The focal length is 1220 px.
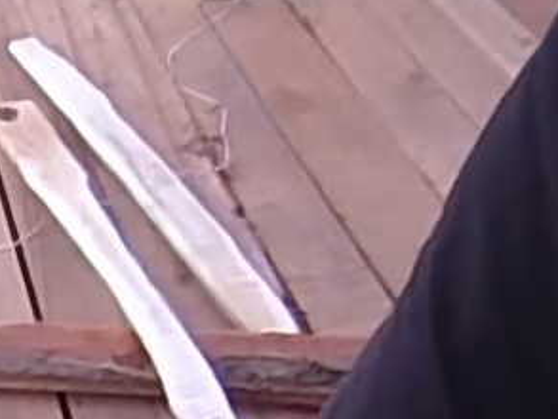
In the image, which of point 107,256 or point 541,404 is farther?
point 107,256

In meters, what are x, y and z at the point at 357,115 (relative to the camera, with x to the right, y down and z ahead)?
(0.072, -0.088, 1.147)

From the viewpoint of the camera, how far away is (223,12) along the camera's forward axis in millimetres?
1300

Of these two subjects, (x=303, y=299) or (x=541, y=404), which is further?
(x=303, y=299)

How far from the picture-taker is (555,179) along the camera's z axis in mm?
279

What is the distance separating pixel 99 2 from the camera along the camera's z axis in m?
1.28

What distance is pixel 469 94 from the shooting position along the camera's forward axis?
1172mm

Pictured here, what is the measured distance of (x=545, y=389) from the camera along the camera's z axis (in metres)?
0.30

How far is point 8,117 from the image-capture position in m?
1.05

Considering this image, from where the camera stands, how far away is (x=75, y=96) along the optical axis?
110.2cm

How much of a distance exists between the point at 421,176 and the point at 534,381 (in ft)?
2.53

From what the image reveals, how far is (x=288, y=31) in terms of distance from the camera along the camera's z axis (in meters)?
1.27

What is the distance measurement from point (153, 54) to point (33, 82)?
139 millimetres

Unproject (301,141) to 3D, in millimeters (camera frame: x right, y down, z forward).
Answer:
(20, -62, 1112)

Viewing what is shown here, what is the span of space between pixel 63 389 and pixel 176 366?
0.08m

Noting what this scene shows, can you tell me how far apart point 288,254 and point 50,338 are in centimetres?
23.5

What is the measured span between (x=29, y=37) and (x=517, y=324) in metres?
0.95

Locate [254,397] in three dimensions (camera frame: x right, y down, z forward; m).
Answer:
(-0.017, 0.125, 0.814)

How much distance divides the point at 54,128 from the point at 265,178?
0.19m

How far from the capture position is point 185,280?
920 millimetres
